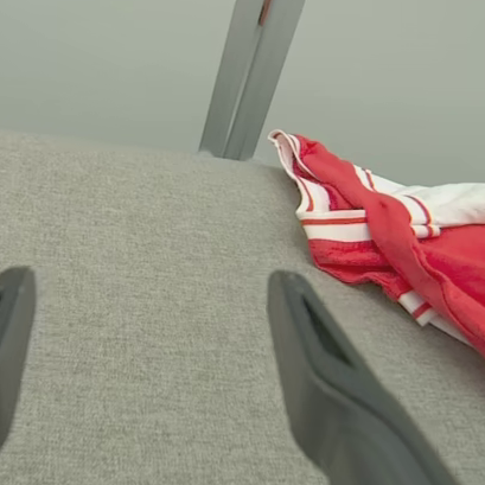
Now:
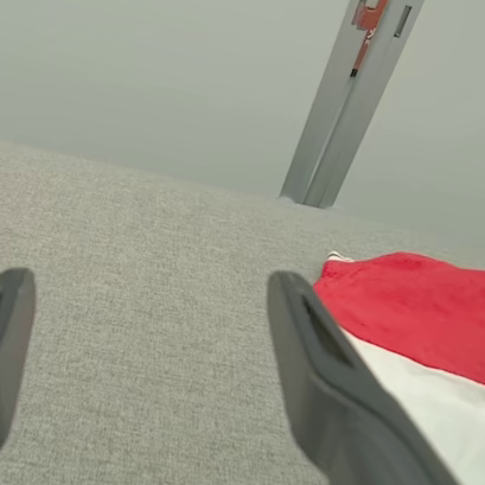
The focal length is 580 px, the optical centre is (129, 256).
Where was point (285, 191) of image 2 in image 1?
[204, 145]
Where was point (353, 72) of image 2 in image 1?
[261, 20]
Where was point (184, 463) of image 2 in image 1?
[66, 458]
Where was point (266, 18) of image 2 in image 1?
out of view
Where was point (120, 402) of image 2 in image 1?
out of view
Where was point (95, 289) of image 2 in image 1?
out of view
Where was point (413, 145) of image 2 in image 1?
[326, 90]
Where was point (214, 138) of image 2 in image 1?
[124, 96]
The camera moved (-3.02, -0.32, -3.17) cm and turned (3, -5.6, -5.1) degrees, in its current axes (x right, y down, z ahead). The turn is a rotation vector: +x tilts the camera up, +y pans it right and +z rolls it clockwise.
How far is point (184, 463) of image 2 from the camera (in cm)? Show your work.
In image 1: (66, 458)
Lens distortion: small
Corrected for the turn = (66, 458) rotated by (-3, 5.6, 5.1) degrees = (103, 487)
Disparity in x = 103 - 184 = -81 px
Pixels from centre = 103 - 129 = -26 px
Depth = (focal length * move right - pixels from centre * move ahead) / disparity = (580 * (-3.02) - (-26) * (-3.17)) / (-81) = (-1751.6 - 82.42) / (-81) = -1834.02 / (-81) = 22.6 cm
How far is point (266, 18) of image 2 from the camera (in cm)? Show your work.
In image 1: out of view, so can't triangulate
Depth ≈ 66.7 cm
